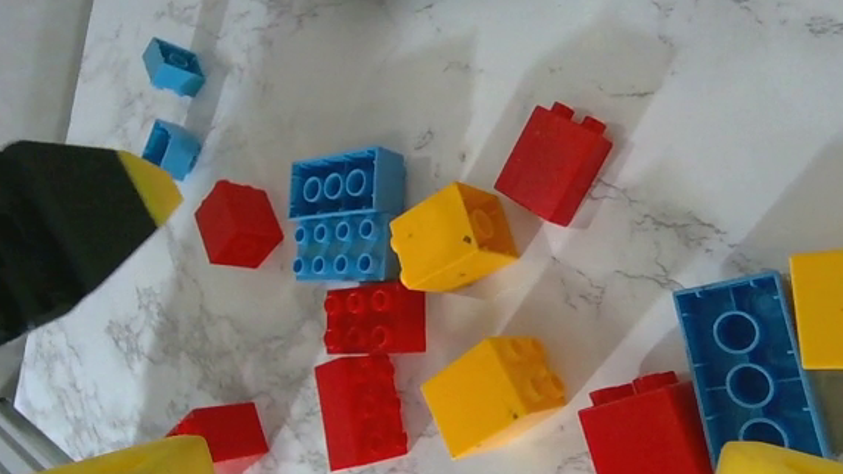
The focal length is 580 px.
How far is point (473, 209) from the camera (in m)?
0.234
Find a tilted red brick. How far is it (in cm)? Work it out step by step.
Pixel: (553, 162)
Edge pixels: (529, 210), (579, 118)
Size in the image = √((579 − 529)² + (210 − 118)²) = 105 px
Actual size ≈ 4.0 cm
Distance = focal length × actual size ÷ size in the image = 580 × 4.0 ÷ 105 = 22.1 cm
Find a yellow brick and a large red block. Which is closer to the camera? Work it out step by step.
Yellow brick: pixel (494, 393), depth ≈ 21.1 cm
Large red block: pixel (649, 448), depth ≈ 17.6 cm
Comparison: 17.6 < 21.1
Closer: large red block
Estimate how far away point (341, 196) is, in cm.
28.7
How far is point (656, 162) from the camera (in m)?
0.218
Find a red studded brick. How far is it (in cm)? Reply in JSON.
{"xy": [360, 409], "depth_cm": 25.4}
